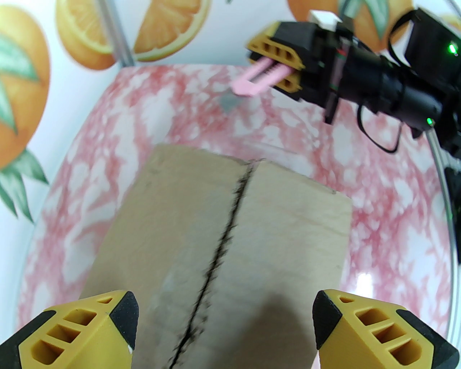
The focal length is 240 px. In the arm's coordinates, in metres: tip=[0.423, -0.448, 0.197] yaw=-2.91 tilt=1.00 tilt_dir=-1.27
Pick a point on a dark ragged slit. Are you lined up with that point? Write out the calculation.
Dark ragged slit: pixel (223, 245)
Where the gripper would land if it went straight down: (214, 299)
Gap right in the image ≈ 0.005 m
Gap up in the image ≈ 0.027 m
Image right, in the arm's axes = (cos(yaw), sin(yaw)) = (cos(-2.91), sin(-2.91)) = (-0.973, -0.230)
Image up, in the arm's axes = (-sin(yaw), cos(yaw)) = (0.230, -0.973)
Move = gap right * image right + gap up * image up = 0.005 * (-0.973, -0.230) + 0.027 * (0.230, -0.973) = (0.001, -0.027) m
Target = tip + move = (0.423, -0.448) + (0.001, -0.027) = (0.424, -0.475) m
Distance to move = sqrt(0.001^2 + (-0.027)^2) = 0.027 m
Lined up (within 0.02 m)? 0.027 >= 0.02, so no
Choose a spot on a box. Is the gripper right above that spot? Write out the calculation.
Box: pixel (270, 230)
Where the gripper would land if it went straight down: (214, 299)
Gap right in the image ≈ 0.028 m
Gap up in the image ≈ 0.032 m
Image right, in the arm's axes = (cos(yaw), sin(yaw)) = (cos(-2.91), sin(-2.91)) = (-0.973, -0.230)
Image up, in the arm's axes = (-sin(yaw), cos(yaw)) = (0.230, -0.973)
Move = gap right * image right + gap up * image up = 0.028 * (-0.973, -0.230) + 0.032 * (0.230, -0.973) = (-0.020, -0.038) m
Target = tip + move = (0.423, -0.448) + (-0.020, -0.038) = (0.403, -0.486) m
Distance to move = sqrt((-0.020)^2 + (-0.038)^2) = 0.043 m
Lined up (within 0.02 m)? 0.043 >= 0.02, so no
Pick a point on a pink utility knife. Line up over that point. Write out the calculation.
Pink utility knife: pixel (252, 81)
Where the gripper would land if it went straight down: (214, 299)
Gap right in the image ≈ 0.032 m
Gap up in the image ≈ 0.161 m
Image right, in the arm's axes = (cos(yaw), sin(yaw)) = (cos(-2.91), sin(-2.91)) = (-0.973, -0.230)
Image up, in the arm's axes = (-sin(yaw), cos(yaw)) = (0.230, -0.973)
Move = gap right * image right + gap up * image up = 0.032 * (-0.973, -0.230) + 0.161 * (0.230, -0.973) = (0.006, -0.164) m
Target = tip + move = (0.423, -0.448) + (0.006, -0.164) = (0.429, -0.612) m
Distance to move = sqrt(0.006^2 + (-0.164)^2) = 0.164 m
Lined up already (within 0.02 m)? 0.164 >= 0.02, so no
